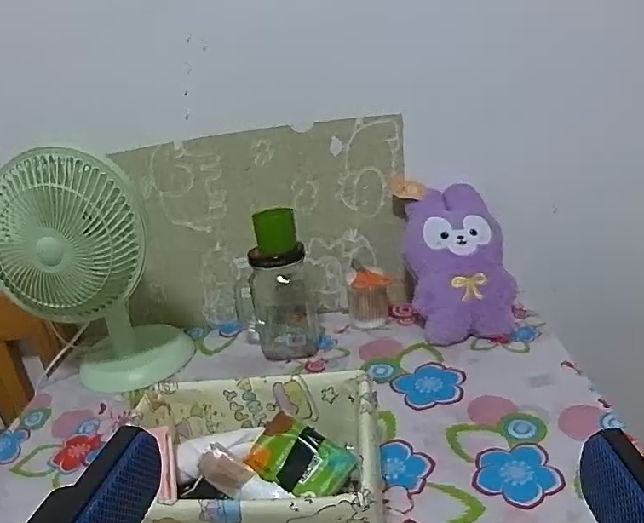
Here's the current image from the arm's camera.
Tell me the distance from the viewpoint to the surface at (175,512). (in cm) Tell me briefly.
The surface at (175,512) appears at a camera distance of 29.3 cm.
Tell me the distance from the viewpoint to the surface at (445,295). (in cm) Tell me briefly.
The surface at (445,295) appears at a camera distance of 63.6 cm.
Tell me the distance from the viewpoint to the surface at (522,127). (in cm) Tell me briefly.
The surface at (522,127) appears at a camera distance of 70.3 cm.
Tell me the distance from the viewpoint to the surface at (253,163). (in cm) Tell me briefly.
The surface at (253,163) appears at a camera distance of 72.9 cm.
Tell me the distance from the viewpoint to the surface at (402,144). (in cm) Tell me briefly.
The surface at (402,144) appears at a camera distance of 71.7 cm.
